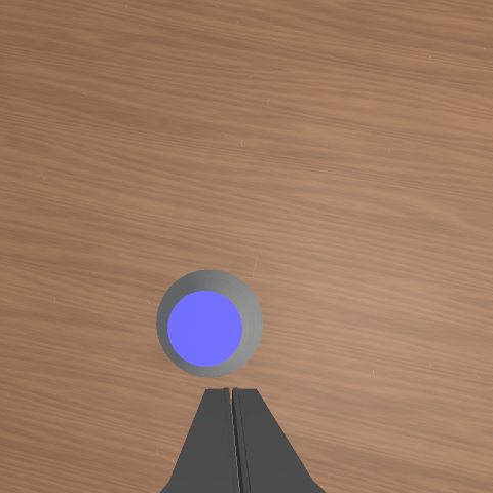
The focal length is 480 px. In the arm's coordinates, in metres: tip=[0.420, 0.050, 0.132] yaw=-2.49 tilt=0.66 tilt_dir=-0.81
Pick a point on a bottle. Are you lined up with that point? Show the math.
Bottle: at (210, 323)
Going straight down, the gripper lands at: (229, 356)
Error right in the image ≈ -0.008 m
Error up in the image ≈ 0.014 m
Image right, in the arm's axes = (cos(yaw), sin(yaw)) = (cos(-2.49), sin(-2.49)) = (-0.795, -0.606)
Image up, in the arm's axes = (-sin(yaw), cos(yaw)) = (0.606, -0.795)
Move = error right × image right + error up × image up = -0.008 × (-0.795, -0.606) + 0.014 × (0.606, -0.795) = (0.015, -0.006) m
New position = tip + move = (0.420, 0.050) + (0.015, -0.006) = (0.435, 0.044) m
Distance to move = √(0.015² + (-0.006)²) = 0.016 m
Lined up (within 0.02 m)? 0.016 < 0.02, so yes
